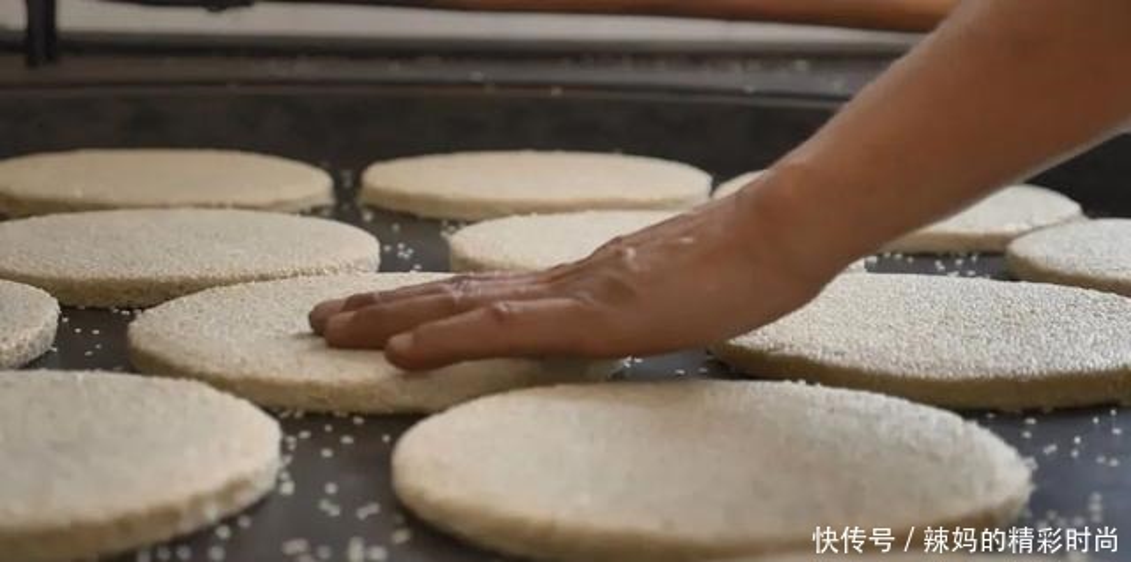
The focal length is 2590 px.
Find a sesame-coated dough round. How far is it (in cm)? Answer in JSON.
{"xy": [303, 363], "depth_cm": 87.5}
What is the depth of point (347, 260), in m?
1.059
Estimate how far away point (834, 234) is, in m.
0.793
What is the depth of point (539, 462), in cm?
77.9
